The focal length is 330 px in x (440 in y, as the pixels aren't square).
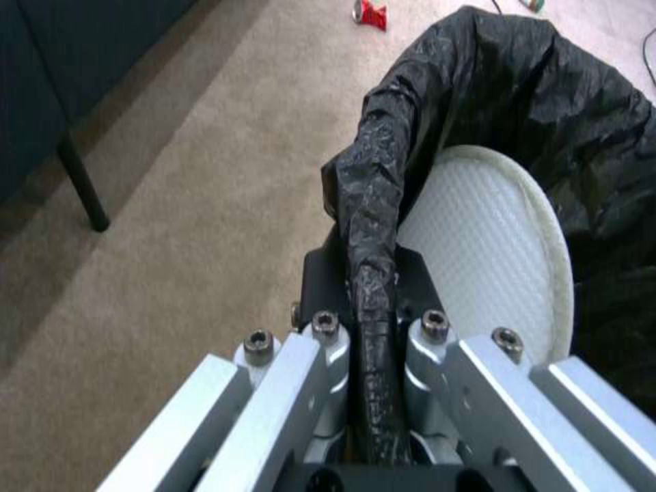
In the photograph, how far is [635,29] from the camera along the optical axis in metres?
1.533

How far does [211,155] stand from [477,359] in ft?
2.386

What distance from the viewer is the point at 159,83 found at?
79.1cm

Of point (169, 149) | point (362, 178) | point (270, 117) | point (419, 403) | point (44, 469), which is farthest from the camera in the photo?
point (270, 117)

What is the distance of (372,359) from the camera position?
90mm

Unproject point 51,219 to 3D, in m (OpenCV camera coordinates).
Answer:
(-0.488, -0.036, 0.587)

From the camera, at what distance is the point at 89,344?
50.9 centimetres

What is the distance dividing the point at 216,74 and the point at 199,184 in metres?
0.283

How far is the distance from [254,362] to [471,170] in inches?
5.00

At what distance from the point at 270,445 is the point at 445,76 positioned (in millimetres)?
136

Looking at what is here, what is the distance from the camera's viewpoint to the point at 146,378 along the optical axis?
0.503 m

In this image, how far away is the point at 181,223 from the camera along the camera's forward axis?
0.633 meters

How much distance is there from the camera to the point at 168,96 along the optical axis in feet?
2.546

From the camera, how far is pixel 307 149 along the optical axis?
789 mm

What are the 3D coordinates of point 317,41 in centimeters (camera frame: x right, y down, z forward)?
(-2.8, -46.0, 99.8)

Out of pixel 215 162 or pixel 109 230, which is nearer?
pixel 109 230

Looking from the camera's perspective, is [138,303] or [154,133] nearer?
[138,303]

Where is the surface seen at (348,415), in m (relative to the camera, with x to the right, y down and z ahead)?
(0.006, 0.036, 0.095)

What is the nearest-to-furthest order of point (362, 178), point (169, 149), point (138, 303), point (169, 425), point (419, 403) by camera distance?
point (169, 425)
point (419, 403)
point (362, 178)
point (138, 303)
point (169, 149)

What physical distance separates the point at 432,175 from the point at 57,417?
557 mm

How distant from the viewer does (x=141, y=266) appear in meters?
0.581

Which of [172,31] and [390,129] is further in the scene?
[172,31]

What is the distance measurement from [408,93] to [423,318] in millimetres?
79
